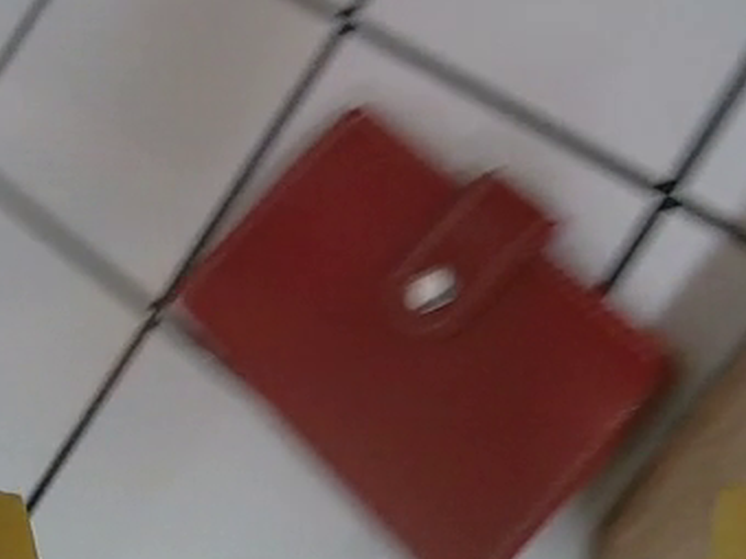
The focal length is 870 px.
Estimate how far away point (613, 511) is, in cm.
17.8
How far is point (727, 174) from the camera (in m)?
0.206
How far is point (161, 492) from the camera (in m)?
0.235
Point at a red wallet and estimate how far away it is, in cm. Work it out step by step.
Location: (428, 340)
Edges: (278, 179), (575, 489)
Size in pixels = sqrt((575 - 278)**2 + (489 - 179)**2) = 429 px
Actual size ~ 10.4 cm
Distance = focal length * actual size / size in pixels = 870 * 10.4 / 429 = 21.1 cm
